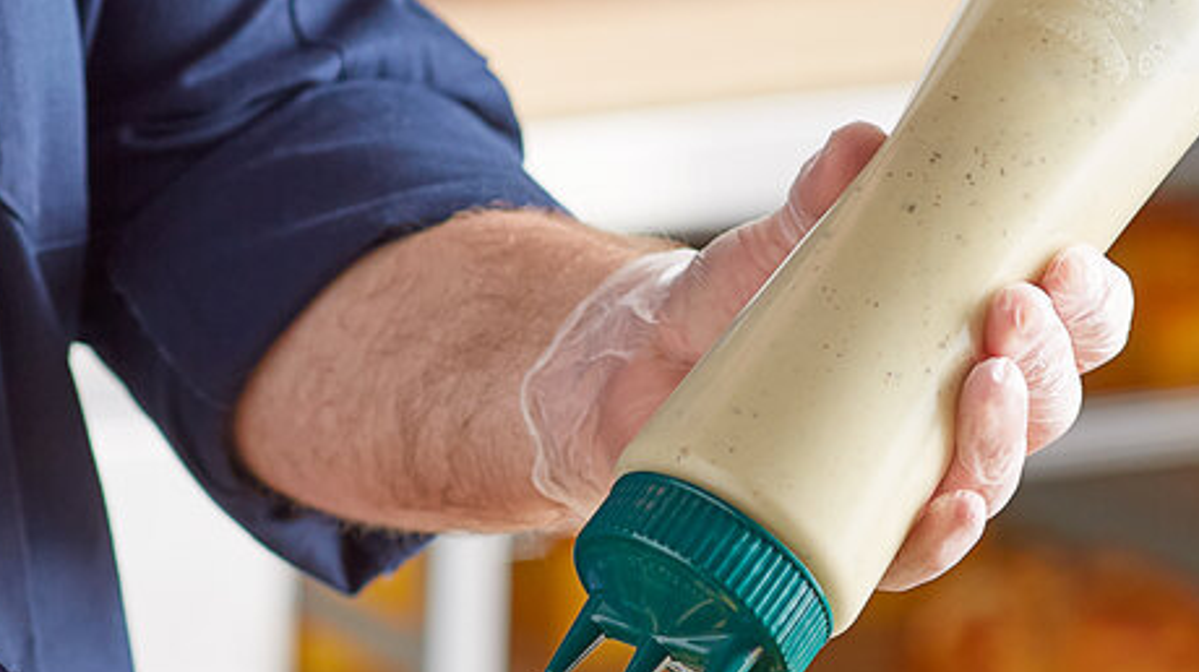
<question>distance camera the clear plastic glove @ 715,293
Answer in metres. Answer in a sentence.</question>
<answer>It's 1.371 m away.</answer>
